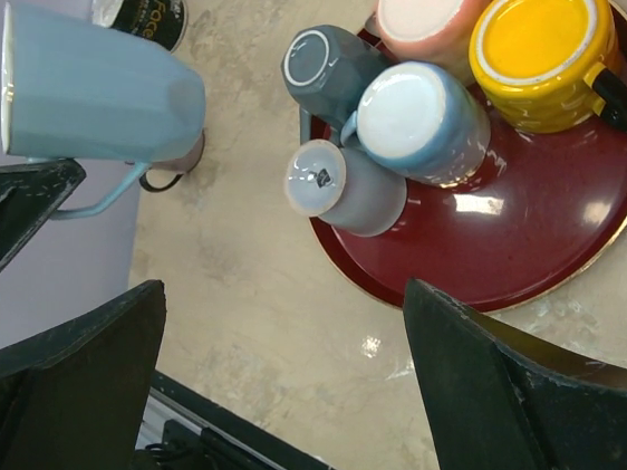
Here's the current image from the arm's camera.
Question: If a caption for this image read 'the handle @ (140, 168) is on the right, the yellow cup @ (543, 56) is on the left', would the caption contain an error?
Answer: yes

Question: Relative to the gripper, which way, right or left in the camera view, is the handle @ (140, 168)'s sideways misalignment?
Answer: left

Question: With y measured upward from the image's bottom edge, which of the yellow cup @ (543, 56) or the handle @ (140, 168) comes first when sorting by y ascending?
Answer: the handle

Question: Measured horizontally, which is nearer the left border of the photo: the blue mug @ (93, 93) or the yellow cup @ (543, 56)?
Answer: the blue mug

